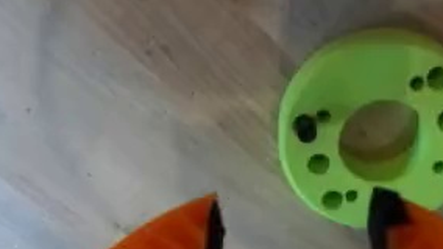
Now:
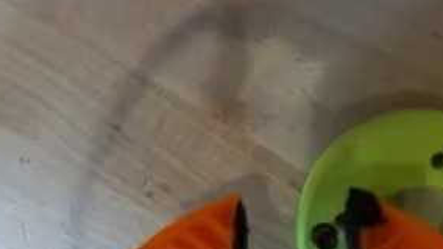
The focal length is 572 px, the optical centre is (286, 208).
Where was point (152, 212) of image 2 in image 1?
[149, 70]
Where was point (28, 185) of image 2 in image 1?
[32, 18]
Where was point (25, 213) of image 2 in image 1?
[24, 44]
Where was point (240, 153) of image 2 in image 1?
[243, 33]
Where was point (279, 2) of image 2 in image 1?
out of view
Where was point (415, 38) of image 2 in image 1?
out of view
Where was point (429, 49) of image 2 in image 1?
out of view
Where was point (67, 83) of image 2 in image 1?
out of view
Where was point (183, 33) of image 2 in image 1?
out of view
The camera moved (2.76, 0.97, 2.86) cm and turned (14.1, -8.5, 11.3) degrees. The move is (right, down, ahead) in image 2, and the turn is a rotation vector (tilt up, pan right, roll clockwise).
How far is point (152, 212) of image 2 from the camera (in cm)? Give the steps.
In image 1: (149, 70)
Lens distortion: small
With the camera's turn undone = (149, 70) rotated by (-14.1, 8.5, -11.3) degrees = (229, 234)
Parallax in x = 229 − 152 = 77 px
Pixels from centre = 229 − 286 = -57 px
Depth = (focal length × move right − pixels from centre × move ahead) / parallax = (572 × 2.76 − (-57) × 2.86) / 77 = (1578.72 − (-163.02)) / 77 = 1741.74 / 77 = 22.6 cm
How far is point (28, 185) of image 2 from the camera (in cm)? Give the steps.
In image 1: (32, 18)
Lens distortion: small
With the camera's turn undone = (32, 18) rotated by (-14.1, 8.5, -11.3) degrees = (120, 210)
Parallax in x = 120 − 28 = 92 px
Pixels from centre = 120 − 286 = -166 px
Depth = (focal length × move right − pixels from centre × move ahead) / parallax = (572 × 2.76 − (-166) × 2.86) / 92 = (1578.72 − (-474.76)) / 92 = 2053.48 / 92 = 22.3 cm
